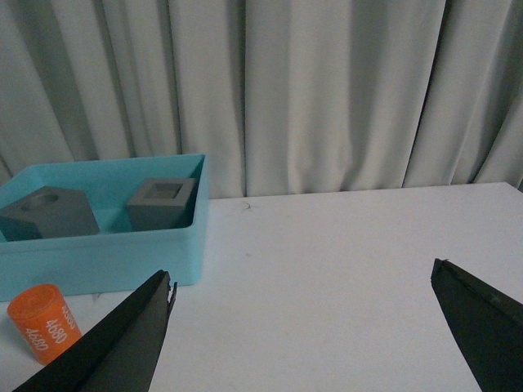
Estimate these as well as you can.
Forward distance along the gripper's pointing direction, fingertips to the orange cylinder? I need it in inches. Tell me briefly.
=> Around 5.6 inches forward.
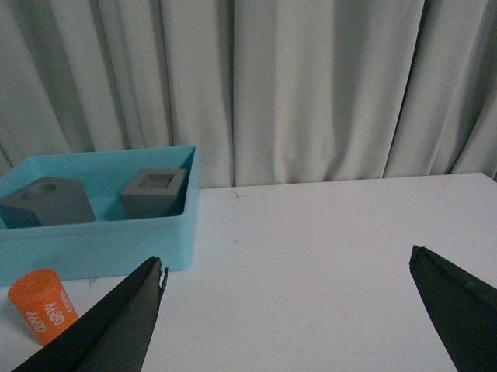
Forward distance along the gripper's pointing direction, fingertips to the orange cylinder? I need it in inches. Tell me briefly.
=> Around 5.7 inches forward.
